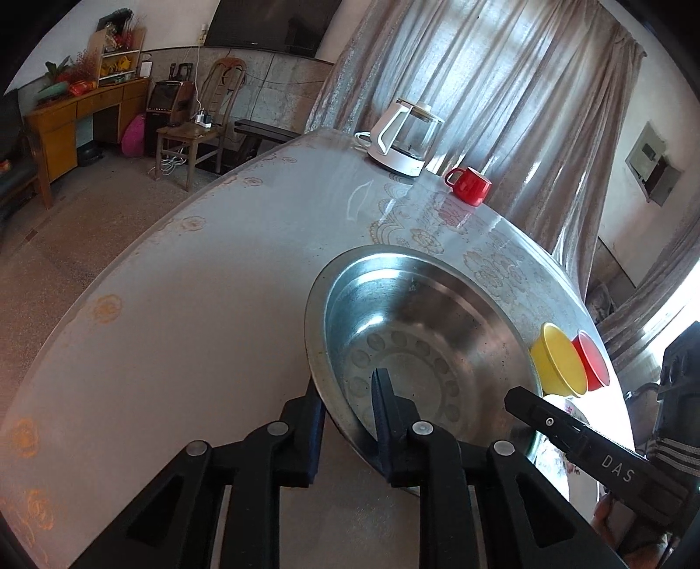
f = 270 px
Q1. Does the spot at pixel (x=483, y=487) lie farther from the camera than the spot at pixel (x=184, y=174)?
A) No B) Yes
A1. A) No

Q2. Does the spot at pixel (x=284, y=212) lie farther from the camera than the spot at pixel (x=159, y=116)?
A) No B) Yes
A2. A) No

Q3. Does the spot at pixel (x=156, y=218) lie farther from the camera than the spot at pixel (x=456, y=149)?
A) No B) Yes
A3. A) No

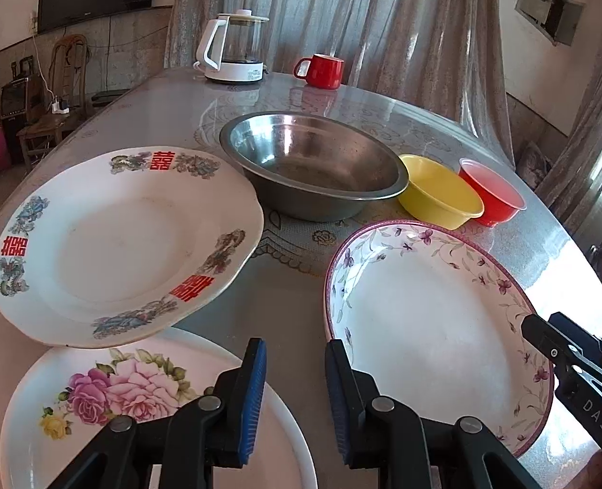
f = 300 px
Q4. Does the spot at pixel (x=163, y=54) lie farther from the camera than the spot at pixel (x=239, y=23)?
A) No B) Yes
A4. B) Yes

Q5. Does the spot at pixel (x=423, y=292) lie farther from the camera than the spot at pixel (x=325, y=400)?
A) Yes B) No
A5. A) Yes

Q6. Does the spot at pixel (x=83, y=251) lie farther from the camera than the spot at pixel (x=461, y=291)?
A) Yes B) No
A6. B) No

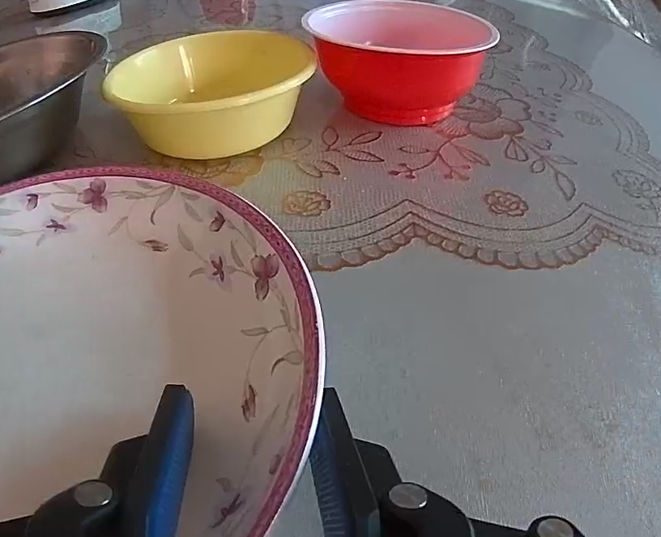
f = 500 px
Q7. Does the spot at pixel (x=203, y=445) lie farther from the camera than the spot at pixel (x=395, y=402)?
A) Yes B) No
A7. B) No

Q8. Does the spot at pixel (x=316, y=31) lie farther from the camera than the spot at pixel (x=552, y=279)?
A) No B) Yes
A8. B) Yes

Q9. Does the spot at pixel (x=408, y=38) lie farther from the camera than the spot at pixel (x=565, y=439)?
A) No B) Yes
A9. B) Yes

